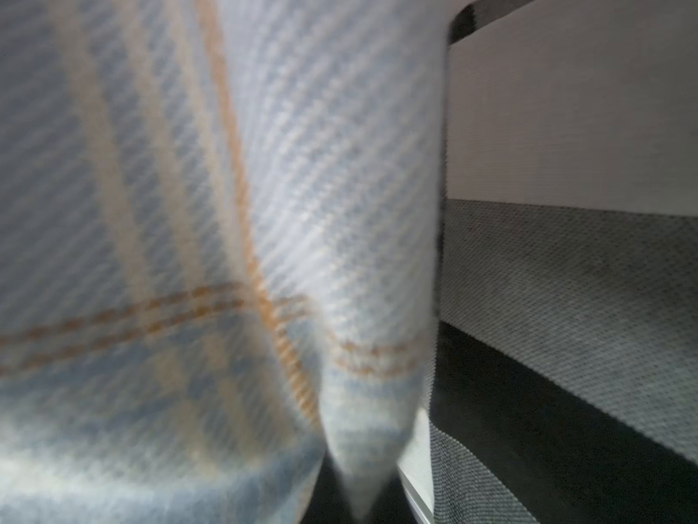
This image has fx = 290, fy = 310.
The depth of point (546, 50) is 4.6 inches.
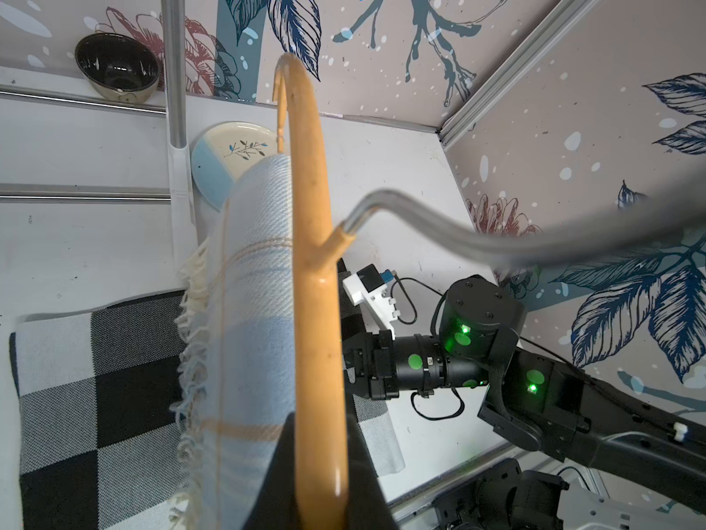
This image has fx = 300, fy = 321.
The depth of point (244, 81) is 23.3 inches.
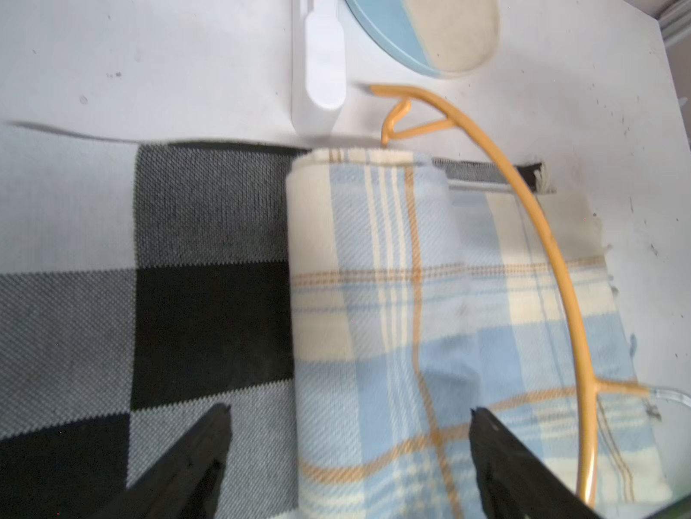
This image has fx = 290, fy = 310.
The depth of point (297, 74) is 8.5 inches.
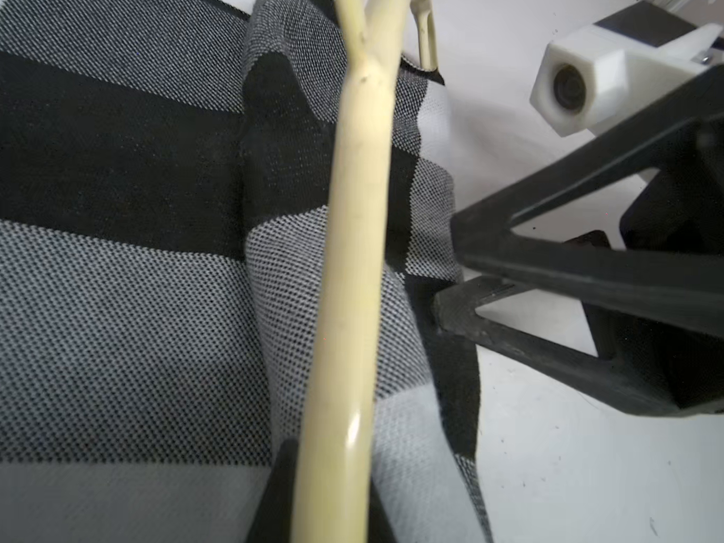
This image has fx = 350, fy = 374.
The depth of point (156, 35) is 6.3 inches.
